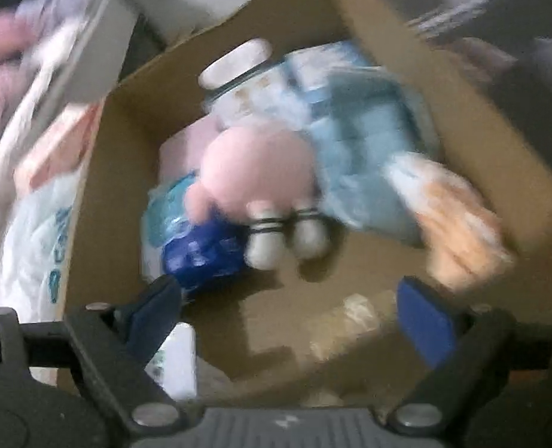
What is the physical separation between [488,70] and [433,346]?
0.455m

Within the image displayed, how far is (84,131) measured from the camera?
27.04 inches

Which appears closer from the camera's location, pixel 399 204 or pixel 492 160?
pixel 492 160

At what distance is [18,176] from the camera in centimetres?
68.5

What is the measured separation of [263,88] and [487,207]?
282 millimetres

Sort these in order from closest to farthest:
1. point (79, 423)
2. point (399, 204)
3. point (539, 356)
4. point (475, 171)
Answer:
point (79, 423)
point (539, 356)
point (475, 171)
point (399, 204)

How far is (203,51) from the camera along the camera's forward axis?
459 mm

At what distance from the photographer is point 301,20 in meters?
0.449

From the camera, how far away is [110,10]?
59.86 inches

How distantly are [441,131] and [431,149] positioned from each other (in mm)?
26

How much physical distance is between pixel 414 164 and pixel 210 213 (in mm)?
158

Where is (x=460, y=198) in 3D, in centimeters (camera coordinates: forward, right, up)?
(25.0, 10.9, 1.4)

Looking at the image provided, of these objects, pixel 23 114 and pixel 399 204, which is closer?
pixel 399 204

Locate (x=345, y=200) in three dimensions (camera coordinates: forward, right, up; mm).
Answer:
(317, 50, 17)

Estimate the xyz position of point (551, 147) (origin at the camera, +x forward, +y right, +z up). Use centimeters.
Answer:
(34.8, 25.1, 6.5)

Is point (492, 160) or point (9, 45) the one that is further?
point (9, 45)

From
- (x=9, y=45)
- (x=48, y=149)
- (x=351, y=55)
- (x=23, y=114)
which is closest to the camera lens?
(x=351, y=55)

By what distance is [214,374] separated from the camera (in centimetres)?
28.8

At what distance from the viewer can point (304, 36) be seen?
462mm

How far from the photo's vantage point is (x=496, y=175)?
218 mm

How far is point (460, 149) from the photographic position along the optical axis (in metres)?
0.259

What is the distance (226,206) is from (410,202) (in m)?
0.138

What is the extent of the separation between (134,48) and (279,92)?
152.5 cm
